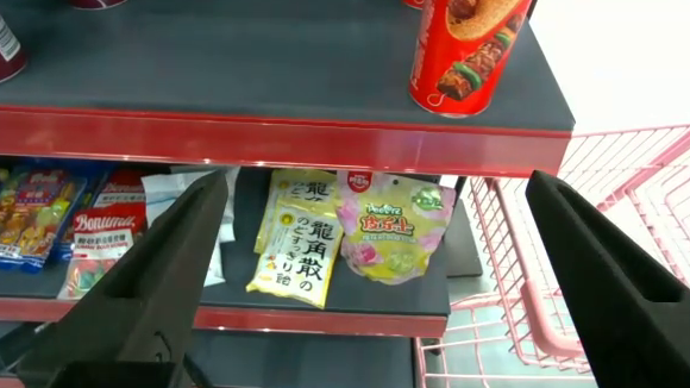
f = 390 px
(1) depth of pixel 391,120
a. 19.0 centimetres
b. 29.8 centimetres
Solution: b
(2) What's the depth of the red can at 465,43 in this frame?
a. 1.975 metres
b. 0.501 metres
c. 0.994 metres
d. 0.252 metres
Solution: d
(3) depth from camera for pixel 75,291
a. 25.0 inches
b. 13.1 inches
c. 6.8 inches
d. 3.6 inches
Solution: a
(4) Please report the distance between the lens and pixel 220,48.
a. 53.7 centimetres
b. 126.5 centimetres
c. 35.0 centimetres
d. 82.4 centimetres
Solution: c
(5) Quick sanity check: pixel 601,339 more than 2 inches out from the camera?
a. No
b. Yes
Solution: b
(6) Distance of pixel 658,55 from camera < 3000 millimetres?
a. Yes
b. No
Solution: a
